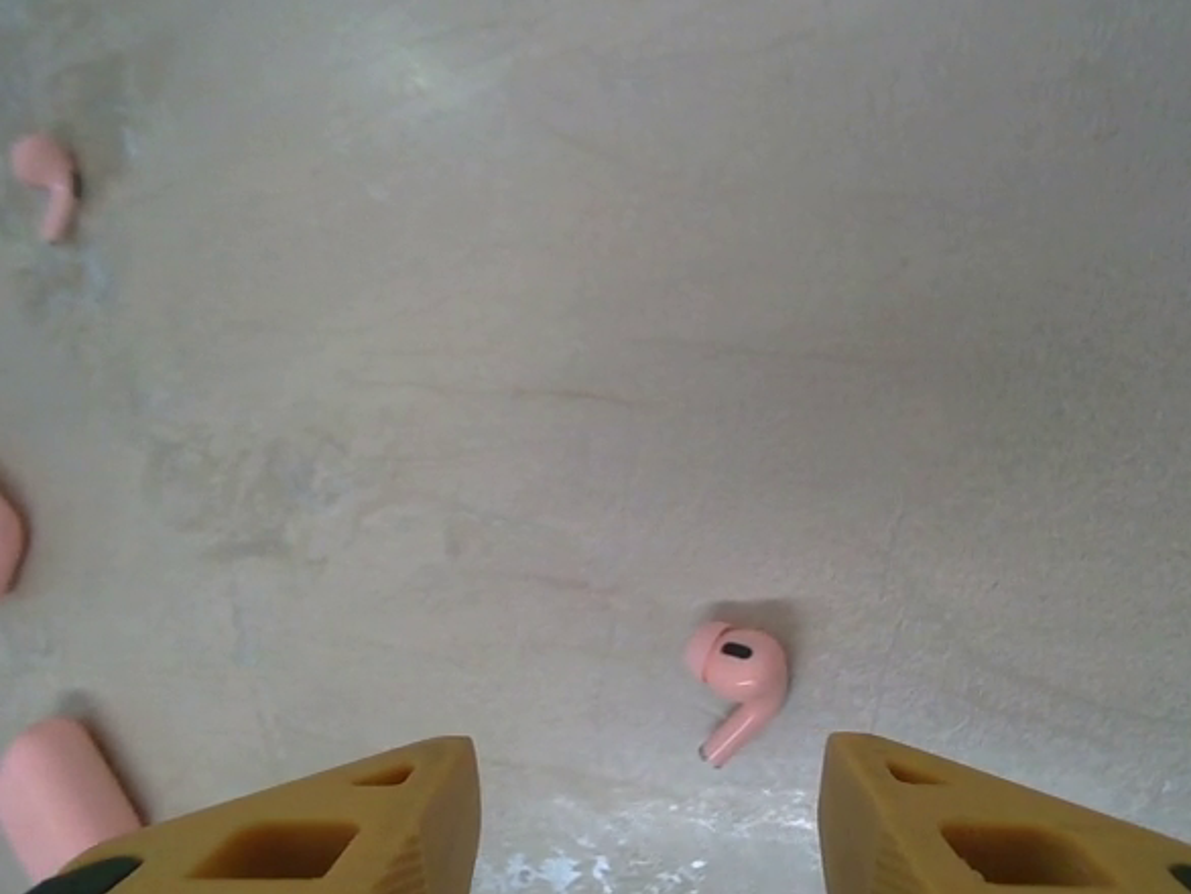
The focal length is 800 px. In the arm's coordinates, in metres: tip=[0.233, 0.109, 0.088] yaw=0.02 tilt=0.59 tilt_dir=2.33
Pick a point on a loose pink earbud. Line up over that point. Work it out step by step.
Loose pink earbud: at (736, 681)
Going straight down, the gripper lands at: (810, 632)
Error right in the image ~ -0.011 m
Error up in the image ~ -0.009 m
Image right, in the arm's axes = (cos(yaw), sin(yaw)) = (cos(0.02), sin(0.02)) = (1.000, 0.020)
Image up, in the arm's axes = (-sin(yaw), cos(yaw)) = (-0.020, 1.000)
Move = error right * image right + error up * image up = -0.011 * (1.000, 0.020) + (-0.009) * (-0.020, 1.000) = (-0.011, -0.009) m
New position = tip + move = (0.233, 0.109) + (-0.011, -0.009) = (0.222, 0.100) m
Length of the move = sqrt((-0.011)**2 + (-0.009)**2) = 0.014 m
Lined up already (within 0.02 m)? 0.014 < 0.02, so yes
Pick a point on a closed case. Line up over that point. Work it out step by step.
Closed case: at (57, 797)
Going straight down, the gripper lands at: (810, 632)
Error right in the image ~ -0.239 m
Error up in the image ~ -0.073 m
Image right, in the arm's axes = (cos(yaw), sin(yaw)) = (cos(0.02), sin(0.02)) = (1.000, 0.020)
Image up, in the arm's axes = (-sin(yaw), cos(yaw)) = (-0.020, 1.000)
Move = error right * image right + error up * image up = -0.239 * (1.000, 0.020) + (-0.073) * (-0.020, 1.000) = (-0.238, -0.078) m
New position = tip + move = (0.233, 0.109) + (-0.238, -0.078) = (-0.005, 0.031) m
Length of the move = sqrt((-0.238)**2 + (-0.078)**2) = 0.250 m
Lined up already (within 0.02 m)? 0.250 >= 0.02, so no
